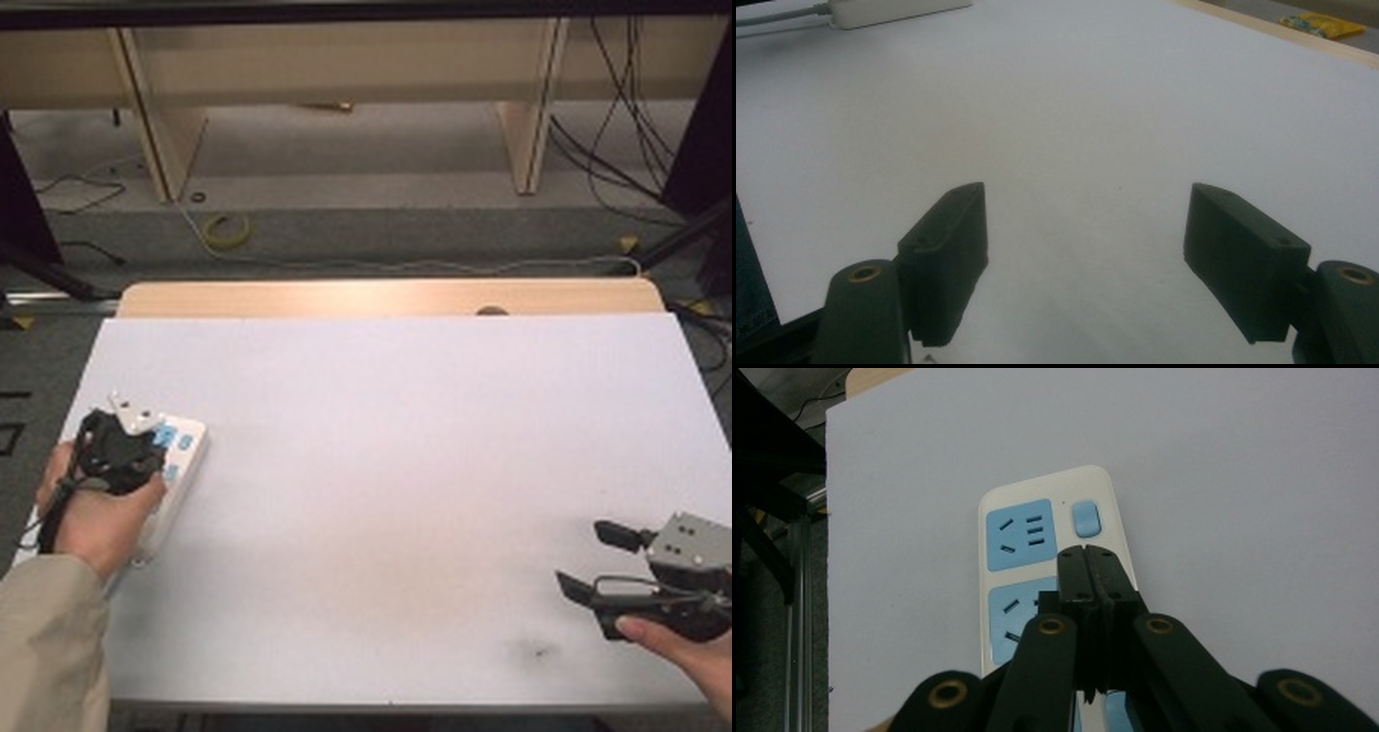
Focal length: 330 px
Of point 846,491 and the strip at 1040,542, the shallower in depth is the strip at 1040,542.
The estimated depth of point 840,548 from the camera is 22.1 cm.
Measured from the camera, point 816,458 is 112.2 cm away.
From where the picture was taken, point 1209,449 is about 18.8 cm away.
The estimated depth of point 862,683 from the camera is 17.8 cm.
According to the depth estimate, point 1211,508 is 17.3 cm from the camera.
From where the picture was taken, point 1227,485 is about 17.6 cm away.
